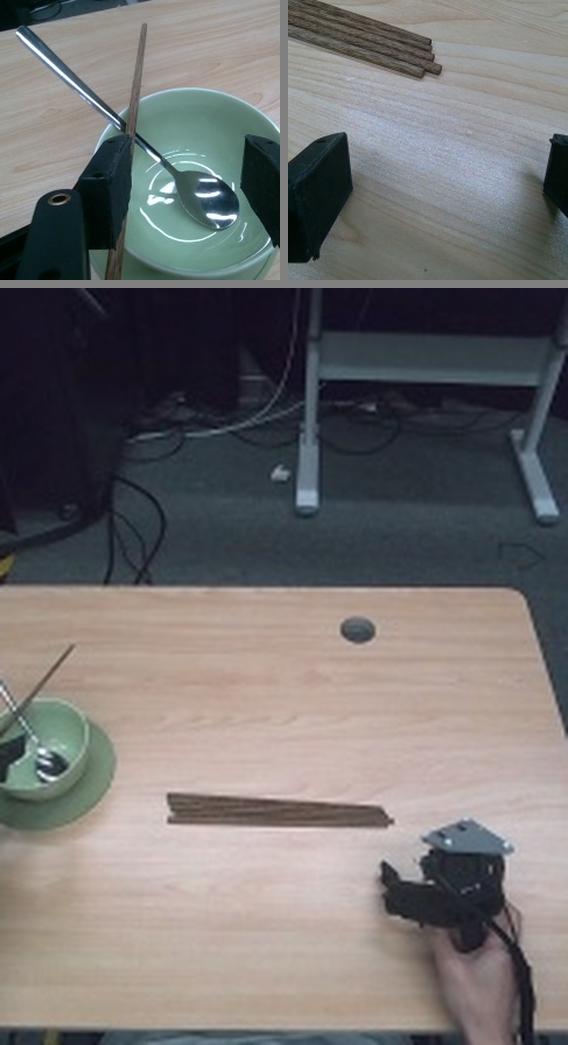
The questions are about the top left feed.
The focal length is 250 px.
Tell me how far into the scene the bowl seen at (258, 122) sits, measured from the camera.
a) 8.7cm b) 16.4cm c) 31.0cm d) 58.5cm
b)
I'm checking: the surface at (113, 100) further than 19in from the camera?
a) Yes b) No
b)
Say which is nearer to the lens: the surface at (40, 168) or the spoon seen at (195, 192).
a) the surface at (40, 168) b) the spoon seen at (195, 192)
b)
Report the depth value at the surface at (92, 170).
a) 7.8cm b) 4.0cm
a)
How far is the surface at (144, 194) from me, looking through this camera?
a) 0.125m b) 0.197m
b)
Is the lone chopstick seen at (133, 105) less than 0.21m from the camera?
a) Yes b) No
a)
